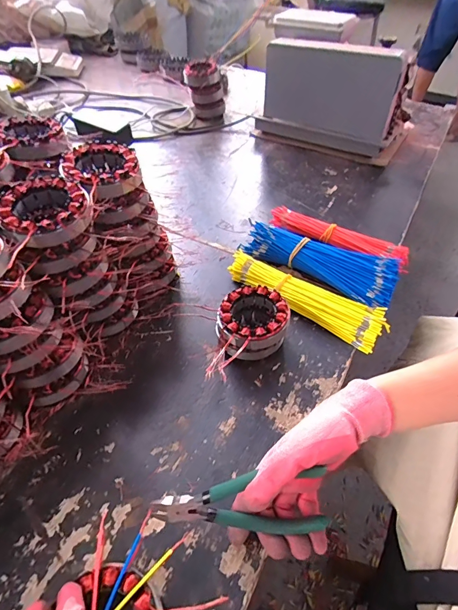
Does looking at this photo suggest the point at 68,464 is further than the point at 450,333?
No

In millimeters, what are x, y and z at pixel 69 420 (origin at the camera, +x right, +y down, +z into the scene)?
(-180, 133, 431)

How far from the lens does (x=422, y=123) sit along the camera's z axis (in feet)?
3.279

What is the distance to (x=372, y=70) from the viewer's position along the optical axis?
2.549 ft

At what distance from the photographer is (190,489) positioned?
36.7 cm

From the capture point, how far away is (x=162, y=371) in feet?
1.571

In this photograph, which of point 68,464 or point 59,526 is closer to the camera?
point 59,526

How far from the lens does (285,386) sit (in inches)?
17.61

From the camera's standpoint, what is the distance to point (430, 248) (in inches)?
59.00

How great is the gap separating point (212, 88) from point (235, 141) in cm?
14.7

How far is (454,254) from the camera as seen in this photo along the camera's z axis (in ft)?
4.855

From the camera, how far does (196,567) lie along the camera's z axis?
319 millimetres

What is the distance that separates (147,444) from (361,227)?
1.734ft

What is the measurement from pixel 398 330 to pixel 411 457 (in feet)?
2.600

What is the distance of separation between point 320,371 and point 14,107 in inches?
37.34

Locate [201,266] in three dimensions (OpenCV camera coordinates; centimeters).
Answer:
(-4.2, -6.0, 60.5)

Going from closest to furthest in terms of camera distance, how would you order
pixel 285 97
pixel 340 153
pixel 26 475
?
pixel 26 475 < pixel 340 153 < pixel 285 97

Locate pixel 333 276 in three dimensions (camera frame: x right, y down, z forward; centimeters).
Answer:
(15.9, -4.1, 55.3)

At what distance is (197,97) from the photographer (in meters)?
0.985

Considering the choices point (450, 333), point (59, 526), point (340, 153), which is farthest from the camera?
point (340, 153)

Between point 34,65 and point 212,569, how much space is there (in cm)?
138.5

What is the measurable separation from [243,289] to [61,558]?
1.099 ft
